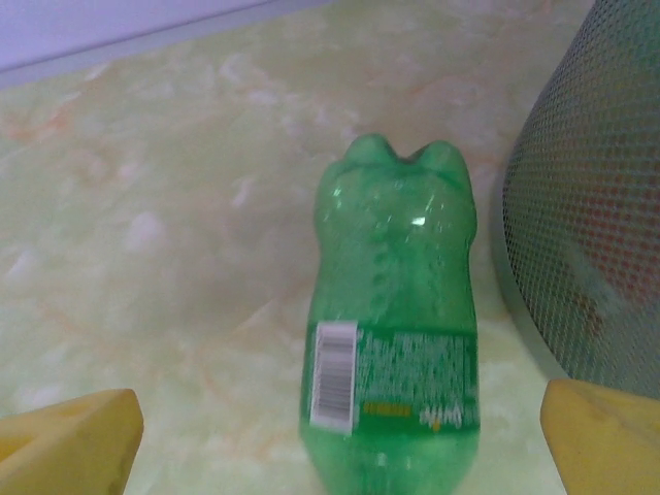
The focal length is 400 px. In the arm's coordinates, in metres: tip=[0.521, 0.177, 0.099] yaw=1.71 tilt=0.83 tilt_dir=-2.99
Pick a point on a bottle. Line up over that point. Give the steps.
Bottle: at (390, 391)
Where the gripper would land: (341, 407)
Error right in the image ≈ 0.014 m
Error up in the image ≈ 0.004 m
Image right, in the arm's axes = (cos(yaw), sin(yaw)) = (cos(1.71), sin(1.71)) = (-0.139, 0.990)
Image up, in the arm's axes = (-sin(yaw), cos(yaw)) = (-0.990, -0.139)
Move = error right · image right + error up · image up = 0.014 · (-0.139, 0.990) + 0.004 · (-0.990, -0.139) = (-0.006, 0.013) m
Target = tip + move = (0.521, 0.177) + (-0.006, 0.013) = (0.515, 0.190) m
Distance to move = √((-0.006)² + 0.013²) = 0.014 m
Lined up before moving (within 0.02 m)? 0.014 < 0.02, so yes
